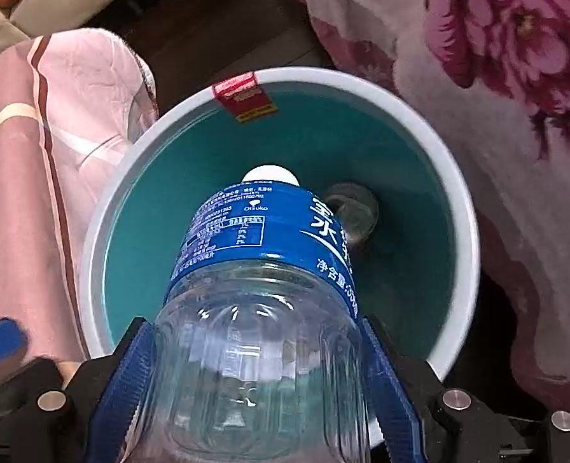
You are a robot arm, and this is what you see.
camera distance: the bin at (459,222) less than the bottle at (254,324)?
Nope.
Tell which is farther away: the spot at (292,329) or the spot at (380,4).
The spot at (380,4) is farther.
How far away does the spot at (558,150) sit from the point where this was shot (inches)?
I'd say 6.0 inches.
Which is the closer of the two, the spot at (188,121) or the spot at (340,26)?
The spot at (188,121) is closer to the camera.
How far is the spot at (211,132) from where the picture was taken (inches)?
Depth: 10.1 inches.
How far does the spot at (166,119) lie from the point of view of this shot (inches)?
Somewhere near 9.5 inches.
